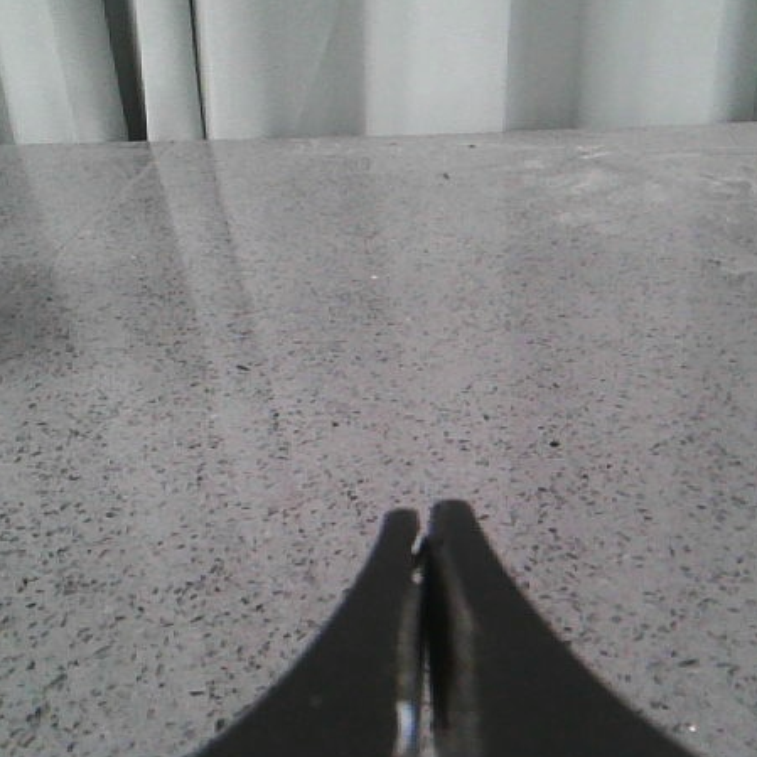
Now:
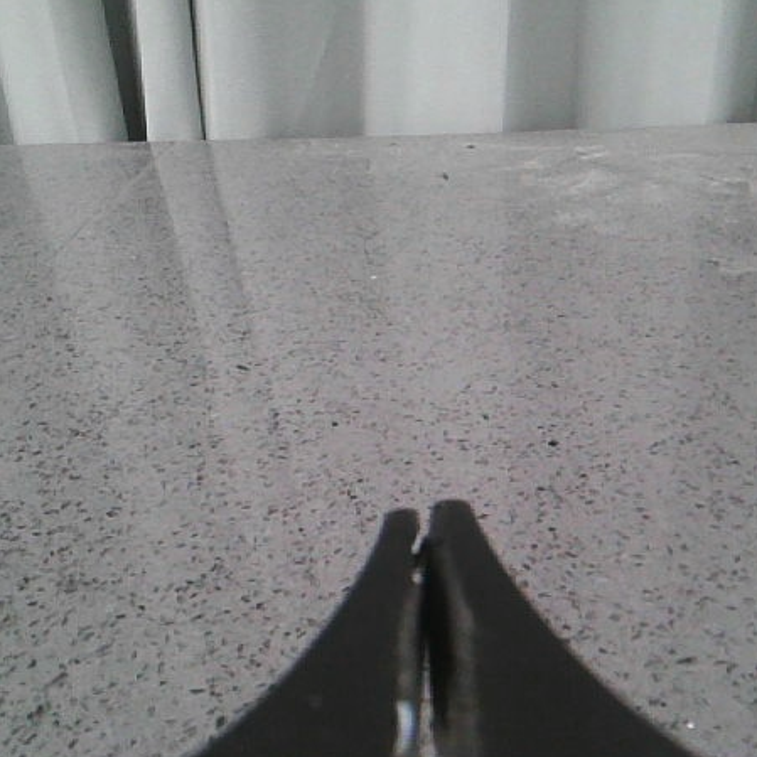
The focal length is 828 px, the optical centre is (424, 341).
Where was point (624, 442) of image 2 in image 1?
[626, 443]
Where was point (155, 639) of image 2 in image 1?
[155, 641]
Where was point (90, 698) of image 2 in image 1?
[89, 701]
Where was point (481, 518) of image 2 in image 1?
[482, 519]
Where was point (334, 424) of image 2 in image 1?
[335, 424]
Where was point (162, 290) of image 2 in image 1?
[162, 290]
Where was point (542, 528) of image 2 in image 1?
[543, 529]
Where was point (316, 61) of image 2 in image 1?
[316, 61]
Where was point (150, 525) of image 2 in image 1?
[150, 526]
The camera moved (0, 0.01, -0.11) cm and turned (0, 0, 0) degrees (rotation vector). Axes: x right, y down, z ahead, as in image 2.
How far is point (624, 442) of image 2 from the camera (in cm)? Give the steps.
Match in image 1: (626, 443)
Lens distortion: small
Without the rotation = (626, 443) rotated by (0, 0, 0) degrees = (626, 443)
Parallax in x = 626 - 624 = 2 px, too small to triangulate
Estimated depth ≈ 27.2 cm
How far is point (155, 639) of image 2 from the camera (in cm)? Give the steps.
Match in image 1: (155, 641)
Lens distortion: small
Without the rotation = (155, 641) rotated by (0, 0, 0) degrees = (155, 641)
Parallax in y = 641 - 639 = 2 px, too small to triangulate
Estimated depth ≈ 20.5 cm
